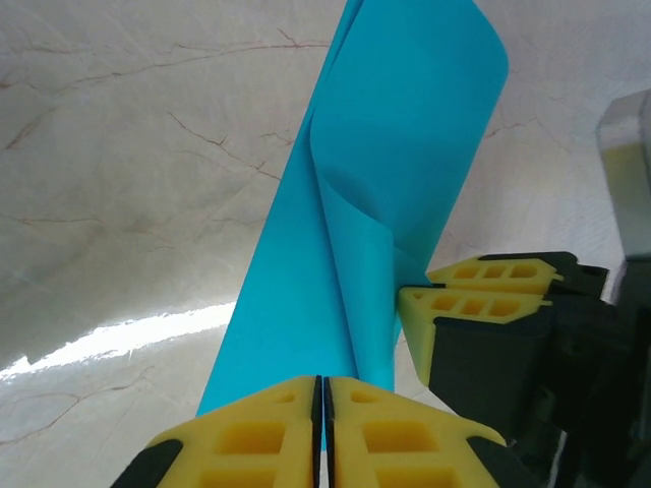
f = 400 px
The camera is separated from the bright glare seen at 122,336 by 4.4 in.
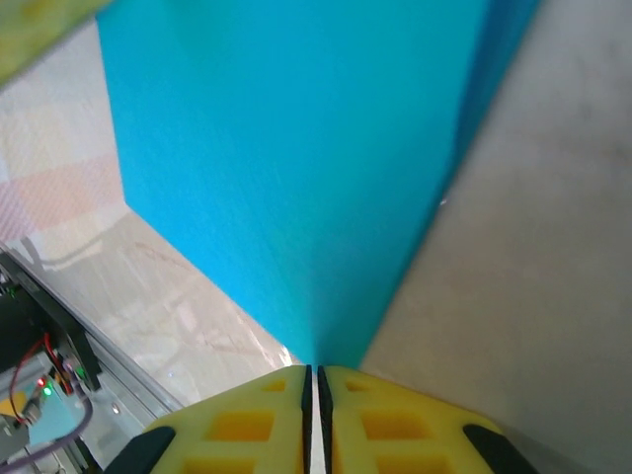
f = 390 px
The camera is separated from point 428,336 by 2.6 in.
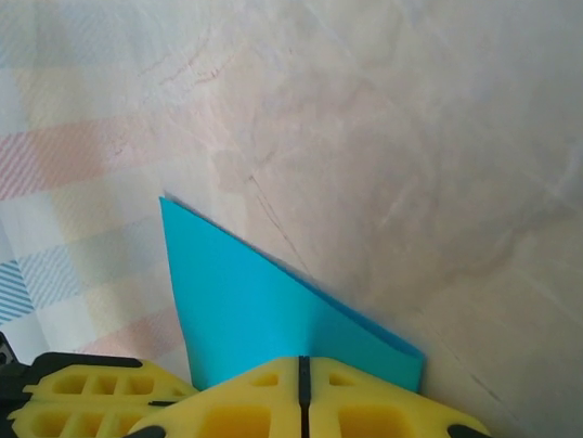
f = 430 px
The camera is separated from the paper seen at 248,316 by 4.4 in.
